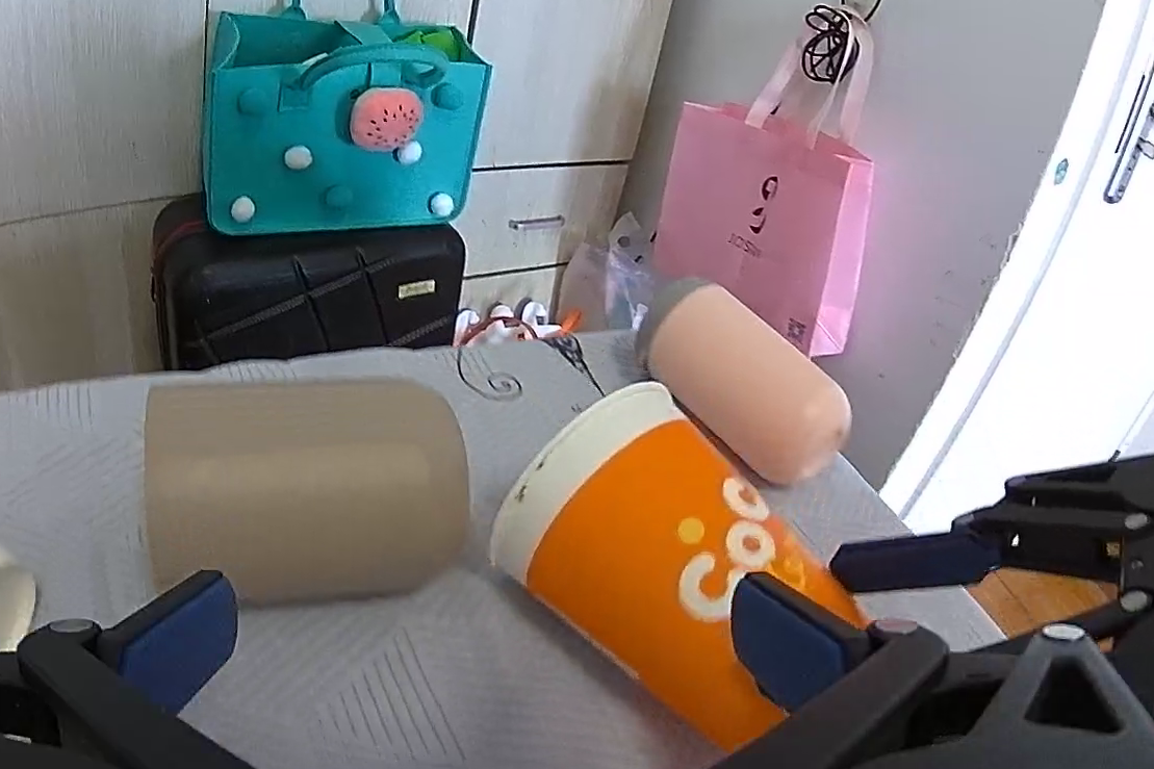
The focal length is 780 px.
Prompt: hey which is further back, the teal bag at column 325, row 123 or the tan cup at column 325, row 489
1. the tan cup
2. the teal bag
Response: 2

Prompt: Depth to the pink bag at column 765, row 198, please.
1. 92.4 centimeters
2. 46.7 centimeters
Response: 1

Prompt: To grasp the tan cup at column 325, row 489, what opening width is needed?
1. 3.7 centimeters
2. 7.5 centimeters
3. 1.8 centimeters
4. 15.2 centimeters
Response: 2

